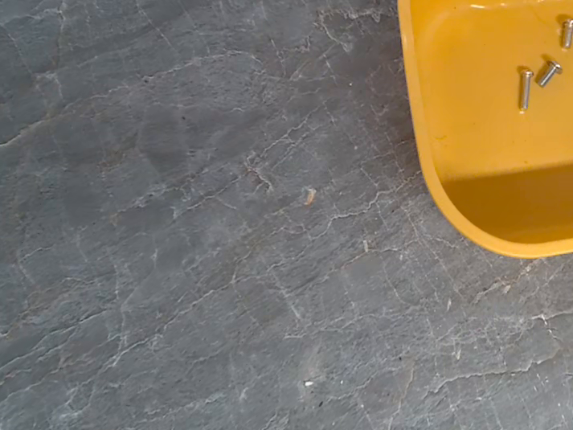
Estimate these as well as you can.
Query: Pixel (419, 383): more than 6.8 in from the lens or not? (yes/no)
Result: Yes
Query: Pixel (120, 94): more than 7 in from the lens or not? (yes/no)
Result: Yes
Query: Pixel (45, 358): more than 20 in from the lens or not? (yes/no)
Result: No
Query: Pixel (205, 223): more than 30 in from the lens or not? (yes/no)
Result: No
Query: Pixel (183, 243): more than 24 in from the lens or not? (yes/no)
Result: No
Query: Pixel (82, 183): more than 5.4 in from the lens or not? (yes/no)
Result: Yes
